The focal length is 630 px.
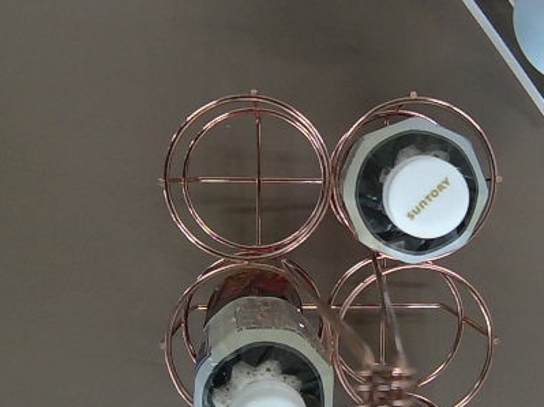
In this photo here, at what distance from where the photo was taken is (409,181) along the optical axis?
0.28 meters

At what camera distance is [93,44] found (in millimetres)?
466

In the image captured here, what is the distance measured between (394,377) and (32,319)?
0.28m

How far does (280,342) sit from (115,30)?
0.28m

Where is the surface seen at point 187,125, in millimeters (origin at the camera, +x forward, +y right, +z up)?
(459, -59, 55)

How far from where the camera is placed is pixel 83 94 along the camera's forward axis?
18.37 inches

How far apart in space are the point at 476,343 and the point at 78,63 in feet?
1.15

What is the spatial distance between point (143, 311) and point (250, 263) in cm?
9.6

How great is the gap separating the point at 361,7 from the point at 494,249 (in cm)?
19.9

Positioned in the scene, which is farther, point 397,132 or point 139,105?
point 139,105

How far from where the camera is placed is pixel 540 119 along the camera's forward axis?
1.459 ft

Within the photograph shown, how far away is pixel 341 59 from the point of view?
1.491 ft

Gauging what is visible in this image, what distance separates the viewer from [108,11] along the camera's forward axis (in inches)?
18.32

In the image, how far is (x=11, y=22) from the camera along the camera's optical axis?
0.47 m

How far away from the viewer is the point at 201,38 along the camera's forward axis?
461 millimetres

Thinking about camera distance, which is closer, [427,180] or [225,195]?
[427,180]

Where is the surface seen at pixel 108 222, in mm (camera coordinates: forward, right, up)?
(466, -116, -14)

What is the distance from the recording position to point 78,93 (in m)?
0.47

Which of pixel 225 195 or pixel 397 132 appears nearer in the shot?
pixel 397 132

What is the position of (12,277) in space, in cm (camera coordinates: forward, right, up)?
(47.0, -18.4, -5.3)

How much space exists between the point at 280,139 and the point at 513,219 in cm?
17.8
